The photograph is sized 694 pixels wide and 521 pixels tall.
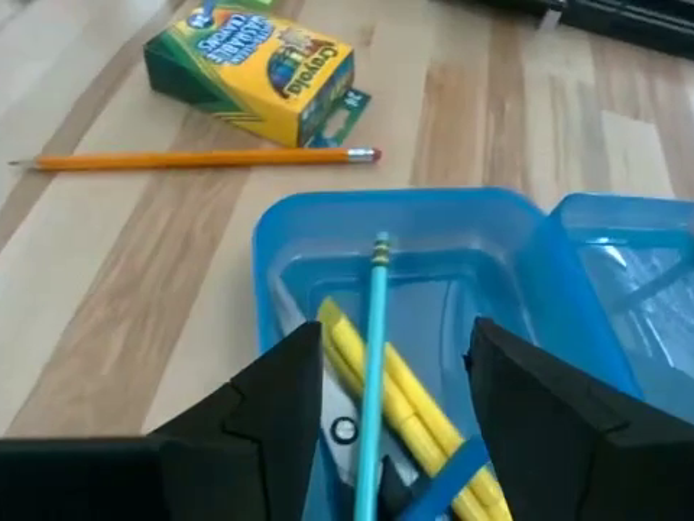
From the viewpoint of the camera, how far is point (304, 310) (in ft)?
0.709

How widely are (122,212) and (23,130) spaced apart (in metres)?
0.081

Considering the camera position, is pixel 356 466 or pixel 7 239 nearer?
pixel 356 466

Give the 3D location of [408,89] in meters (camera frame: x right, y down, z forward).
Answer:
(0.043, -0.120, 0.329)

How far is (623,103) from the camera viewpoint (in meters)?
0.363

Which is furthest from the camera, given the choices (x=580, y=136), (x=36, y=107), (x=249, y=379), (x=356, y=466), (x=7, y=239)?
(x=580, y=136)

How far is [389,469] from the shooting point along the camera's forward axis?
0.588 feet

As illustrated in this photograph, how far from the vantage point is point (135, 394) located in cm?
18.7

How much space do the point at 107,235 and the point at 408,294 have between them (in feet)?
0.488

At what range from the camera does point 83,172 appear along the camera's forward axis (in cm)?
24.2

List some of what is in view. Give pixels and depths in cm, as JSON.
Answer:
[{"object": "teal pen", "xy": [376, 340], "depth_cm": 19.6}, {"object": "crayon box", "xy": [253, 54], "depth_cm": 26.8}, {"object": "orange pencil", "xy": [200, 159], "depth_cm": 25.4}]

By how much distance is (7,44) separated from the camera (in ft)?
0.941

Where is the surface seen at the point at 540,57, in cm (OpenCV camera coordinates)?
(15.7, -16.5, 37.8)

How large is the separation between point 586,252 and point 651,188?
0.091 m

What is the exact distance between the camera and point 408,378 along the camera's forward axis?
19.7 cm

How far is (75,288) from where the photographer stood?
0.207 metres

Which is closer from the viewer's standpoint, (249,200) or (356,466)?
(356,466)

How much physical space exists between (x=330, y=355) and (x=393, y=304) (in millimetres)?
45
